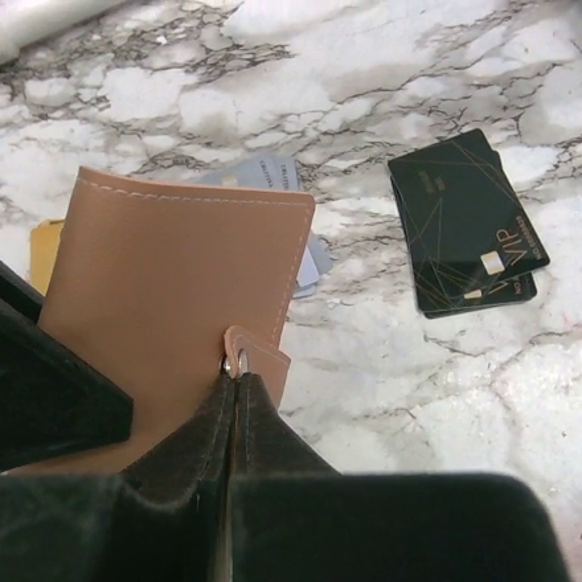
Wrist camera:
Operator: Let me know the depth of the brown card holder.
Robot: 12.5 centimetres
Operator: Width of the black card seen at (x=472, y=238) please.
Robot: 6.0 centimetres
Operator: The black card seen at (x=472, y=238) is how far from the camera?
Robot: 26.6 centimetres
